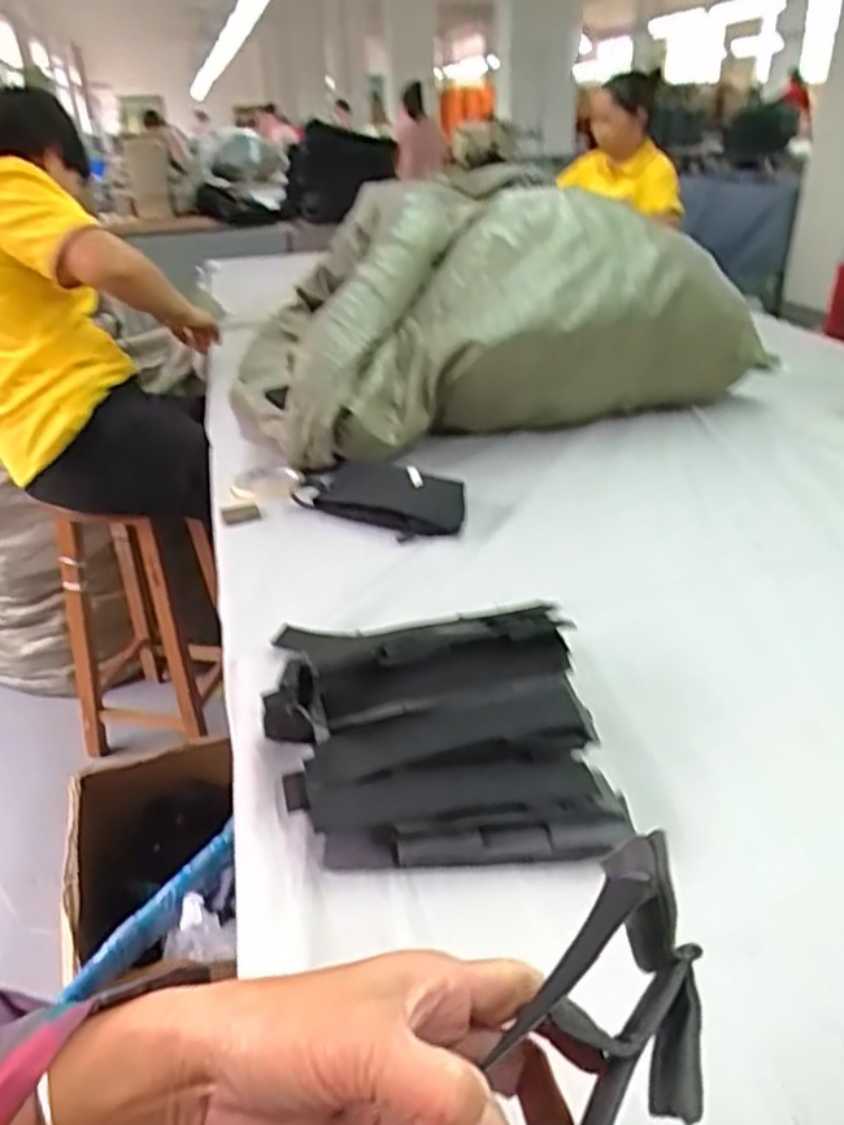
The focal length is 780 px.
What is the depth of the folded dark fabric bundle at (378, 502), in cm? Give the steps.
Edge pixels: (303, 473), (463, 525)
True size ≈ 20.2 cm
Size in pixels = √((463 - 303)² + (525 - 473)²) = 168 px
Depth = focal length × true size / size in pixels = 780 × 20.2 / 168 = 93.8 cm
